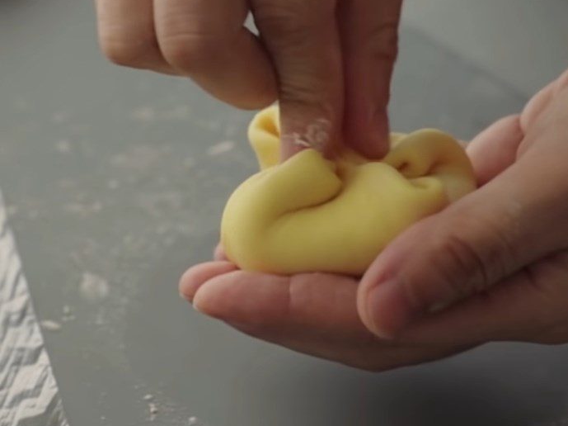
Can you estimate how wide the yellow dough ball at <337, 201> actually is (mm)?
70
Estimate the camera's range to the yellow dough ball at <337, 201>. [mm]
502
